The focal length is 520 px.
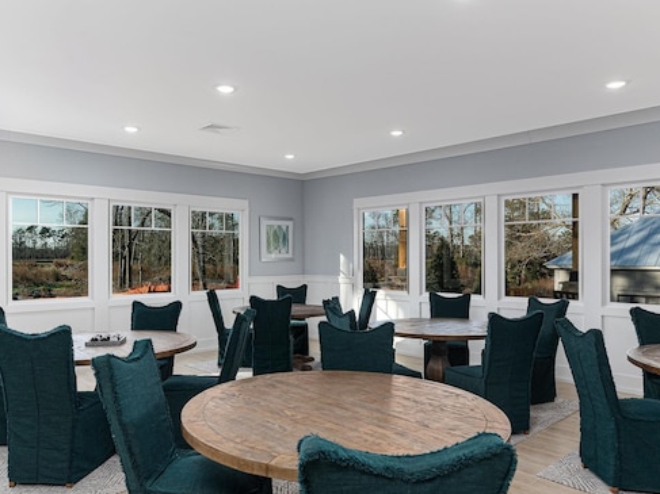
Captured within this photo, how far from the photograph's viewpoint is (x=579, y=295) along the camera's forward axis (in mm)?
5593

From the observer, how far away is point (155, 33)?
3.03 meters

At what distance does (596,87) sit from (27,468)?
4758mm

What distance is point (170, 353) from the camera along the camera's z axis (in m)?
3.49

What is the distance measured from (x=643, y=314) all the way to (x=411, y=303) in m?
3.20

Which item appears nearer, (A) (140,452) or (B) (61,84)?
(A) (140,452)

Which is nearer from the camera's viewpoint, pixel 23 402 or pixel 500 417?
pixel 500 417

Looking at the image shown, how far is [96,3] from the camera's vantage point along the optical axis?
2659 mm

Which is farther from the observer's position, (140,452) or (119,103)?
(119,103)

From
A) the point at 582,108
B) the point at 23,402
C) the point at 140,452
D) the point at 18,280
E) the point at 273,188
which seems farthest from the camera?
the point at 273,188

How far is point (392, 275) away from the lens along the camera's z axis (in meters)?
7.38

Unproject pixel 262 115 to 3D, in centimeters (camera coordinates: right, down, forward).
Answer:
(-64, -123, 486)

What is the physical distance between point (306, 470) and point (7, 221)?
18.8 ft

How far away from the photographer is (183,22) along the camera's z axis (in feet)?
9.49

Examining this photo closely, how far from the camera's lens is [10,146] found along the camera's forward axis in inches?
220

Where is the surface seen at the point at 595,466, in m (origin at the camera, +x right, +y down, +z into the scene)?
(1.62, 1.34, 3.22)

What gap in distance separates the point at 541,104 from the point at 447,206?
2333 millimetres

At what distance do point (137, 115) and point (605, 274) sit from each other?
488cm

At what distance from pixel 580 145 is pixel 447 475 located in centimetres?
526

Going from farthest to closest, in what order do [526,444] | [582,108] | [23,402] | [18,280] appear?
[18,280] → [582,108] → [526,444] → [23,402]

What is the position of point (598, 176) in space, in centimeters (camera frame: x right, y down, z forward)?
(272, -71, 540)

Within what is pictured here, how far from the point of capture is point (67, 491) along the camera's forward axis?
115 inches

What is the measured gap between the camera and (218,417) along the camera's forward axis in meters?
2.01
